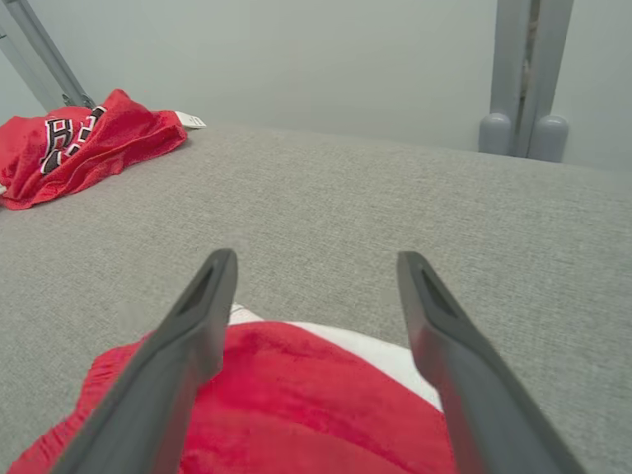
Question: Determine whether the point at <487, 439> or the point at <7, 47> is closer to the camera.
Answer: The point at <487, 439>.

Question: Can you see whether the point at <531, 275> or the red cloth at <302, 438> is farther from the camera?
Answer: The point at <531, 275>.

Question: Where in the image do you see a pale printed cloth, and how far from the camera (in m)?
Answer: Not in the image.

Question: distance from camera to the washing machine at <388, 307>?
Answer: Not in frame.

